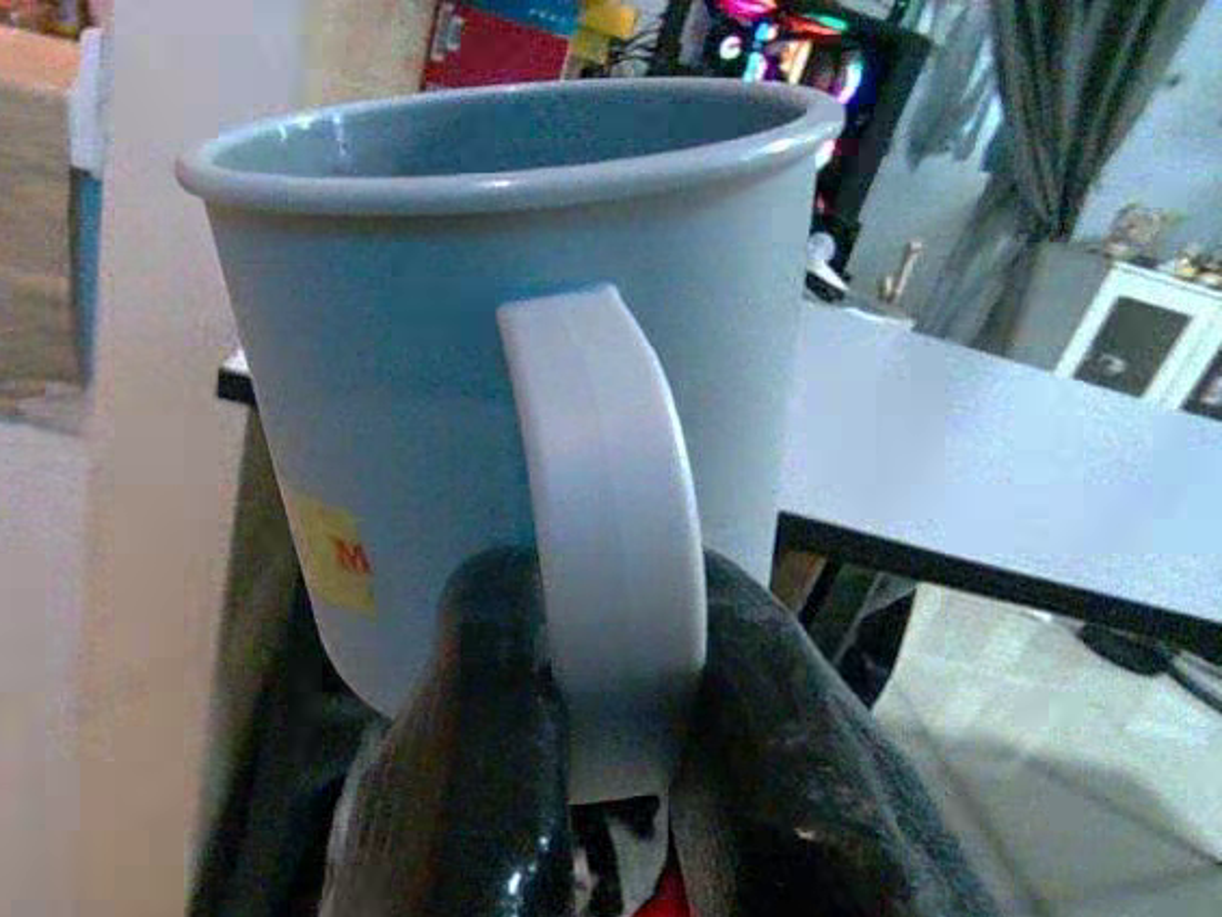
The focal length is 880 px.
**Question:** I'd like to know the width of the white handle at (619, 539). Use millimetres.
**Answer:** 13 millimetres

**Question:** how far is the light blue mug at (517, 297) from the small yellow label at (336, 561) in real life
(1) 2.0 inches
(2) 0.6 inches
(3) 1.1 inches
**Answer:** 1

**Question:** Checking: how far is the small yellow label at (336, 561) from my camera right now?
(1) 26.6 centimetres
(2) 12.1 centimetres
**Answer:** 2

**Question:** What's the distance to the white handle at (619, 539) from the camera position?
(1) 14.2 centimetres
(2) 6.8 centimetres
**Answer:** 2

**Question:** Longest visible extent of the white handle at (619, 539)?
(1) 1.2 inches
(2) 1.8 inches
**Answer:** 2

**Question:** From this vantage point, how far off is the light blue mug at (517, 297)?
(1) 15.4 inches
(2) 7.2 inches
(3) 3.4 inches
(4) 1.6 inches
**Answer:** 3

